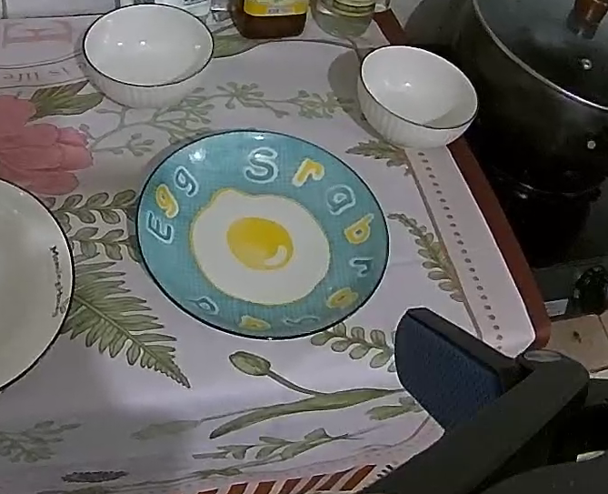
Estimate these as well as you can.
### What is the depth value of point (603, 127)?
Options: 1.111 m | 0.615 m
0.615 m

### What is the depth value of point (563, 87)?
Options: 2.658 m | 0.310 m | 0.634 m | 1.298 m
0.634 m

### What is the depth value of point (404, 284)?
Options: 0.570 m | 1.629 m | 2.754 m | 0.963 m
0.570 m

